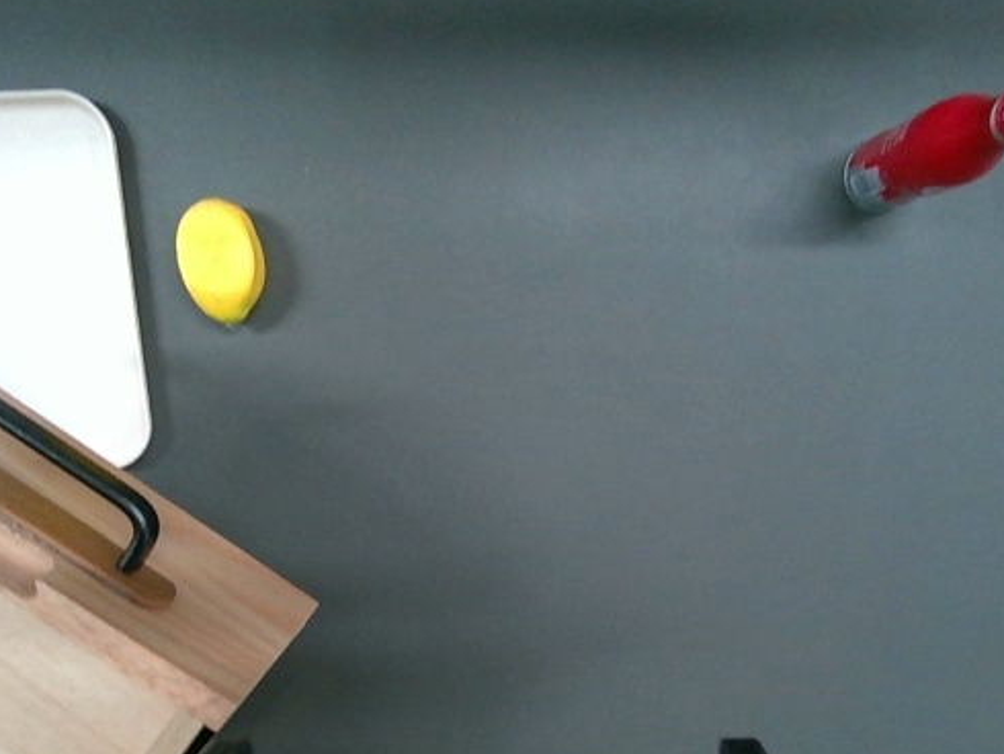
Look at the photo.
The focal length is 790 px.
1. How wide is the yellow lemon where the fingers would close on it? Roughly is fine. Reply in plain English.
Around 6 centimetres across.
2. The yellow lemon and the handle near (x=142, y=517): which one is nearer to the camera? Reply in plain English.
Closer: the handle
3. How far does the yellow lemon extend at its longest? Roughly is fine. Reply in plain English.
I'd put the yellow lemon at 8 centimetres.
